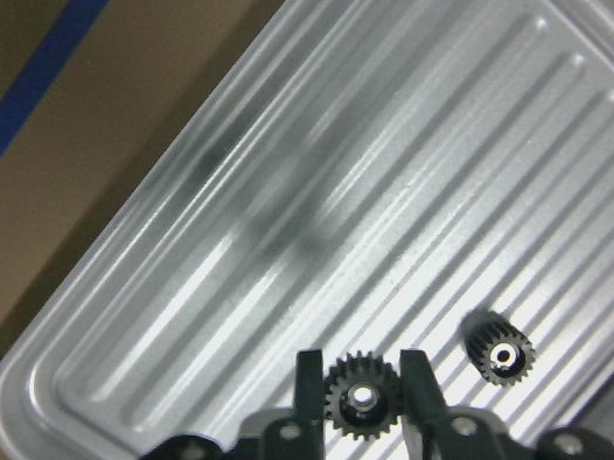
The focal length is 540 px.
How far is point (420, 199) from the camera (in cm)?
23.1
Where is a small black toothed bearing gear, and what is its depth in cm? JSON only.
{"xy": [363, 385], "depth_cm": 14.5}
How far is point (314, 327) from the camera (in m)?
0.235
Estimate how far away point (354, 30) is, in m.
0.218
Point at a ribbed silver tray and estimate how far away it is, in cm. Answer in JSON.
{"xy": [449, 134], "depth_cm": 22.9}
